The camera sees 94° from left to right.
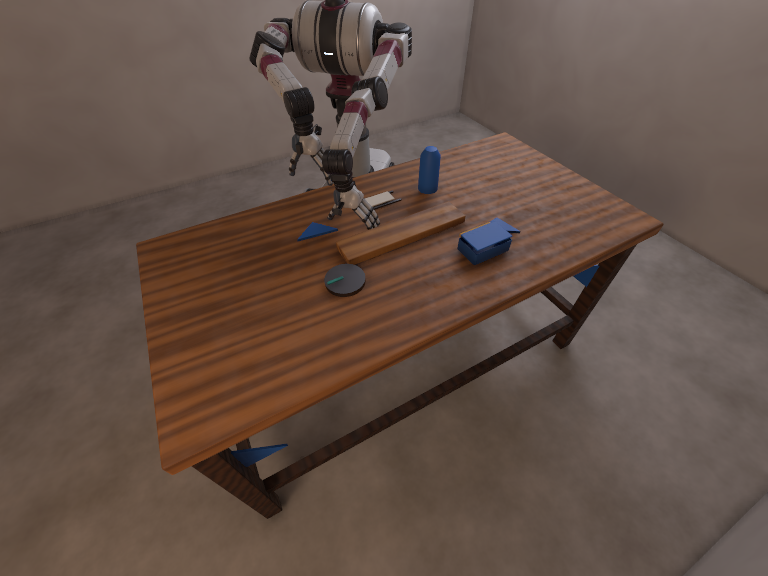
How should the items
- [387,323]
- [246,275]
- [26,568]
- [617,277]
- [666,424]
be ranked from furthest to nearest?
[617,277] → [666,424] → [26,568] → [246,275] → [387,323]

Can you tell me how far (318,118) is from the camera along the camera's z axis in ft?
9.953

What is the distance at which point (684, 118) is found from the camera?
6.678ft

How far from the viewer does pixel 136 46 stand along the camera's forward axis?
7.212 feet

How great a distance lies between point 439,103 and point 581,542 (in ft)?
11.607

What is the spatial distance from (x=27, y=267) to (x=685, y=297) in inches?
155.60

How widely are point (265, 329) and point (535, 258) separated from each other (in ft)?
2.707

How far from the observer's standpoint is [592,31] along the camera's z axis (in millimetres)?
2293

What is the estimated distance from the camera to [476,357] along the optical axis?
5.778ft

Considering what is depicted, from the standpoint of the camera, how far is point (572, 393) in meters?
1.628

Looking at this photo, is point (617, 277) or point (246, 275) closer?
point (246, 275)

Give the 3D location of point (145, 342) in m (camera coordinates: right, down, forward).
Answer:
(-1.243, 0.284, 1.855)

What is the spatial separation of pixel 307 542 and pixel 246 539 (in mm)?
222

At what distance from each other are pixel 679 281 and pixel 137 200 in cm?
371.8

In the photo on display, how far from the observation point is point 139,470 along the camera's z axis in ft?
4.732

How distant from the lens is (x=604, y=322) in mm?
1888

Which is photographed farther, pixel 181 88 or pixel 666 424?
pixel 181 88

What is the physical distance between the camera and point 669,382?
1.655 meters

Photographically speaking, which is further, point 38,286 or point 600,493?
point 38,286

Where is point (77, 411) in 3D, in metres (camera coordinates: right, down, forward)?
(-1.389, 0.560, 1.612)

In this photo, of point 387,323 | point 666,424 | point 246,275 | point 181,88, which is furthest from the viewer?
point 181,88

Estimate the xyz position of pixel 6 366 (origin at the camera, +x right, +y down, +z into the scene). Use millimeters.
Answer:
(-1882, 391, 1774)

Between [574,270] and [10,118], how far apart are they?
3.167 meters
